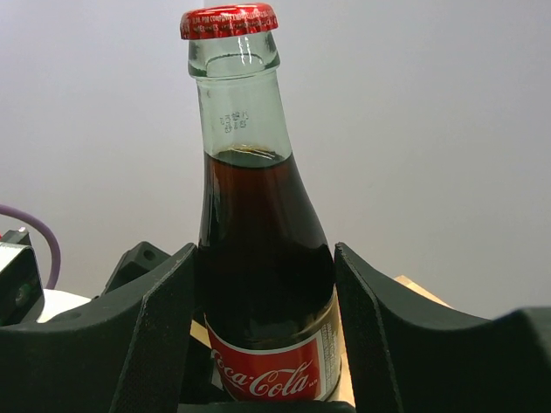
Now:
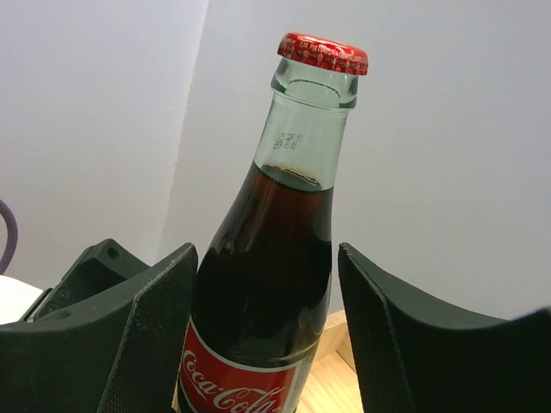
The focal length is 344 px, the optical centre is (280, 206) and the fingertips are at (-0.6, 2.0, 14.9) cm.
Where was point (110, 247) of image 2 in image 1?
[145, 249]
